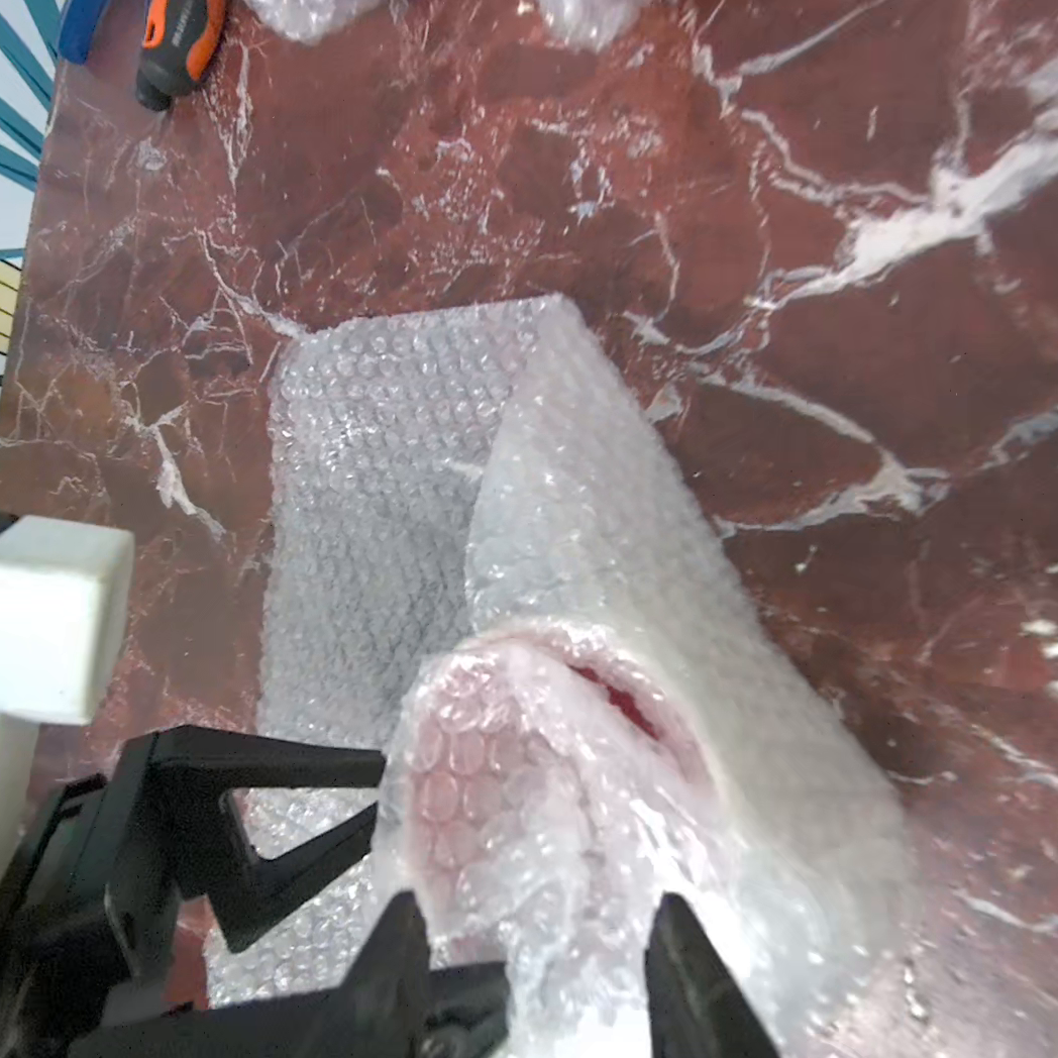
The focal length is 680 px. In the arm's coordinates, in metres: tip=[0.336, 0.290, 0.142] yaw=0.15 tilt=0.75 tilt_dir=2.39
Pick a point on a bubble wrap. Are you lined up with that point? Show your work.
Bubble wrap: at (511, 622)
Going straight down, the gripper lands at: (638, 847)
Offset right in the picture ≈ -0.032 m
Offset up in the picture ≈ 0.039 m
Picture right, in the arm's axes = (cos(yaw), sin(yaw)) = (cos(0.15), sin(0.15)) = (0.989, 0.149)
Picture up, in the arm's axes = (-sin(yaw), cos(yaw)) = (-0.149, 0.989)
Move = offset right × picture right + offset up × picture up = -0.032 × (0.989, 0.149) + 0.039 × (-0.149, 0.989) = (-0.037, 0.034) m
Target = tip + move = (0.336, 0.290) + (-0.037, 0.034) = (0.299, 0.324) m
Length of the move = √((-0.037)² + 0.034²) = 0.050 m
Lined up (within 0.02 m)? 0.050 ≥ 0.02, so no
